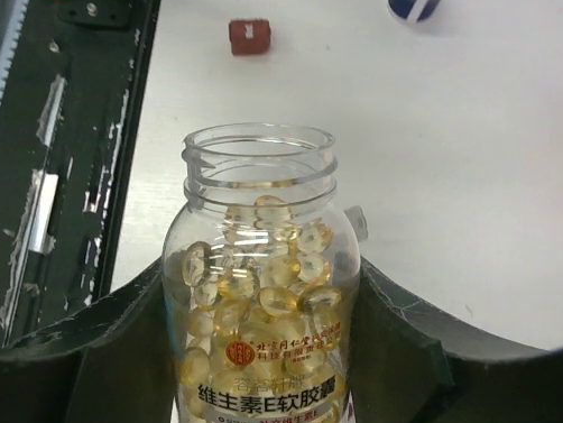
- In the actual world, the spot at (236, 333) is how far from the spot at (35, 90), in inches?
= 15.8
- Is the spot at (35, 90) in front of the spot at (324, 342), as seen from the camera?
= No.
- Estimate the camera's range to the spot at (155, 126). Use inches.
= 15.8
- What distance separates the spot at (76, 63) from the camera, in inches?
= 16.1
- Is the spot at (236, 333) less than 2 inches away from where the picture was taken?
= No.
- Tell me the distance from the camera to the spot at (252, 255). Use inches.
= 3.4
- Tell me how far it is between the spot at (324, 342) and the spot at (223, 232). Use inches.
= 1.3
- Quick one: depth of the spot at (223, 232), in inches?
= 3.5
